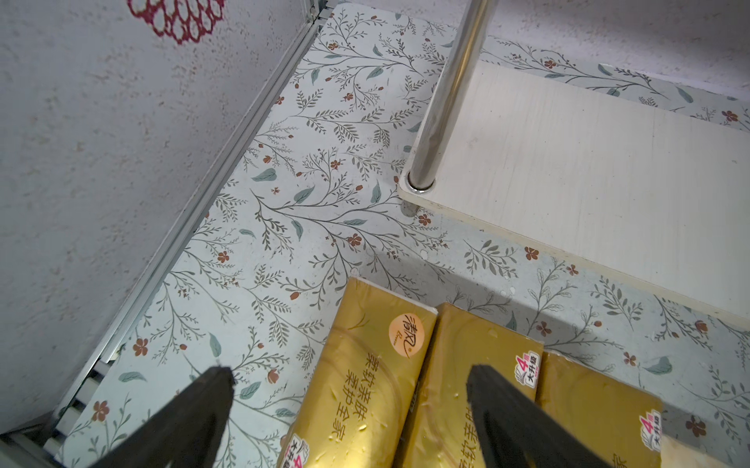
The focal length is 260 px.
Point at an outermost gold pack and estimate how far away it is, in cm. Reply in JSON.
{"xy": [345, 431], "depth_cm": 19.0}
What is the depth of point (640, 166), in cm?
26.5
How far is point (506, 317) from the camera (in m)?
0.285
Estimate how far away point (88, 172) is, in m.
0.265
